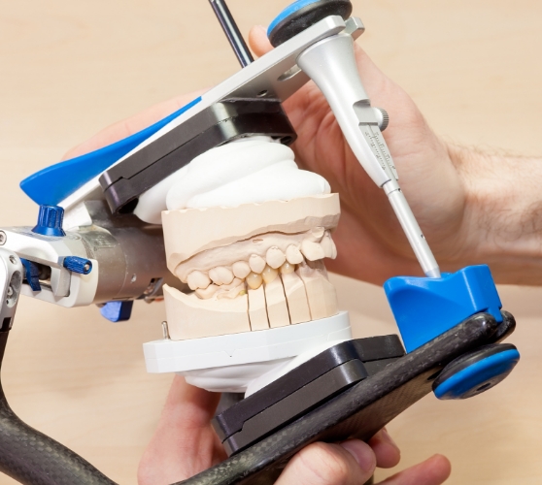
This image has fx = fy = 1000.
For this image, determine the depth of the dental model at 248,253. 0.340 meters
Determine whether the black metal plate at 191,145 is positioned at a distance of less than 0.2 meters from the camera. no
